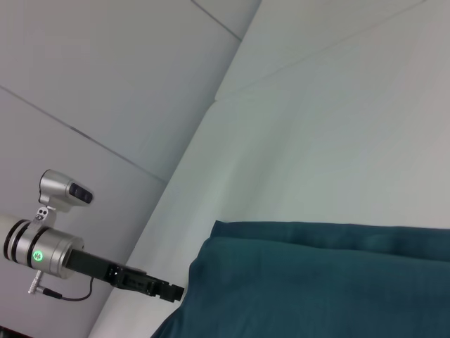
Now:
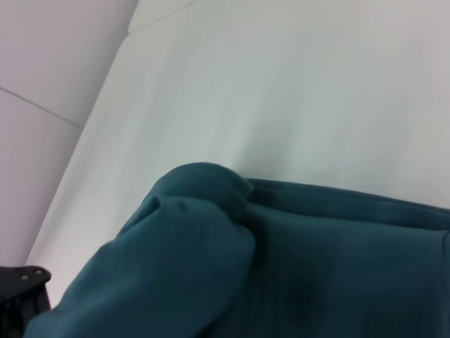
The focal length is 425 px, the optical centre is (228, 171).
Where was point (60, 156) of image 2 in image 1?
[145, 207]
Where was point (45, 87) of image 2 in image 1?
[139, 144]
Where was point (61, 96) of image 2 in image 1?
[152, 152]
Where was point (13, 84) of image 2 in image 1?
[113, 140]
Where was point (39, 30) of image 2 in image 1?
[139, 95]
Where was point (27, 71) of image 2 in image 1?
[125, 129]
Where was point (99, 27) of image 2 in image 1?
[190, 93]
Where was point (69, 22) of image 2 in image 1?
[165, 88]
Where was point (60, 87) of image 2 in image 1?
[152, 145]
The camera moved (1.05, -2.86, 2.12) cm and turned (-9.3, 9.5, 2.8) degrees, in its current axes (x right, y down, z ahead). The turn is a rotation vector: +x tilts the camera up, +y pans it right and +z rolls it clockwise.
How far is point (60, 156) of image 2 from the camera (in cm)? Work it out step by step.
In image 1: (145, 207)
Lens distortion: small
Corrected for the turn = (145, 207) rotated by (9.3, -9.5, -2.8) degrees = (69, 144)
Disparity in y = 144 - 156 = -12 px
Pixels from centre = 144 - 171 = -27 px
Depth = (focal length * move down - pixels from centre * move ahead) / disparity = (425 * (-2.86) - (-27) * 2.12) / (-12) = (-1215.5 - (-57.24)) / (-12) = -1158.26 / (-12) = 96.5 cm
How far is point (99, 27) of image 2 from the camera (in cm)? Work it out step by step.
In image 1: (190, 93)
Lens distortion: small
Corrected for the turn = (190, 93) rotated by (9.3, -9.5, -2.8) degrees = (108, 19)
Disparity in x = 108 - 99 = 9 px, too small to triangulate
Estimated depth: about 94.5 cm
